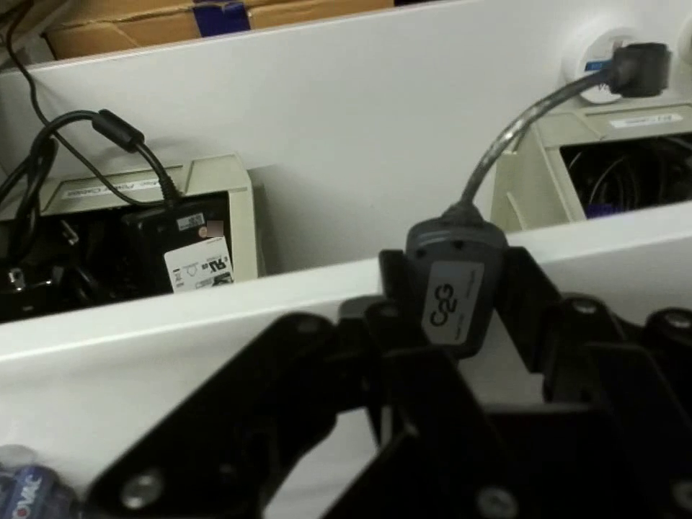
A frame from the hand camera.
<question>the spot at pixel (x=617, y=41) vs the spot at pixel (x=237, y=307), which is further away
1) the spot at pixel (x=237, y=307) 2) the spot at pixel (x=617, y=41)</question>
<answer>2</answer>
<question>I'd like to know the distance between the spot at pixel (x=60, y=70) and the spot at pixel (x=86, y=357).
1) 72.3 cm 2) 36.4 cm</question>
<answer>2</answer>
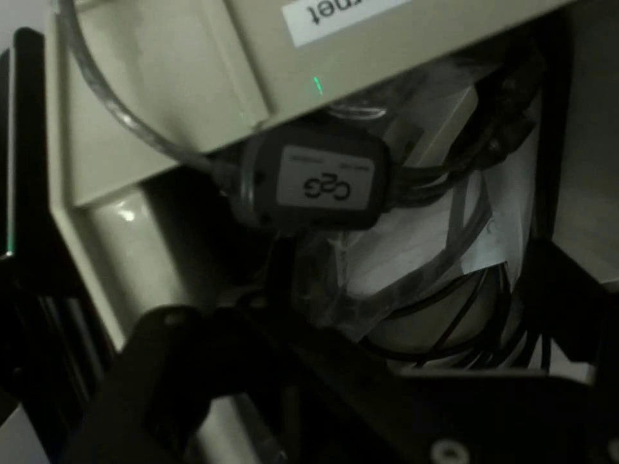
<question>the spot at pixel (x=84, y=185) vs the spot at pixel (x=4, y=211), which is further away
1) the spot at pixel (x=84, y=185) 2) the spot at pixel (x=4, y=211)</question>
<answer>2</answer>
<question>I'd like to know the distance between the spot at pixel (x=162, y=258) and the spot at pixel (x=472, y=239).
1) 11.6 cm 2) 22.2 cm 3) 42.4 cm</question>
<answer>2</answer>
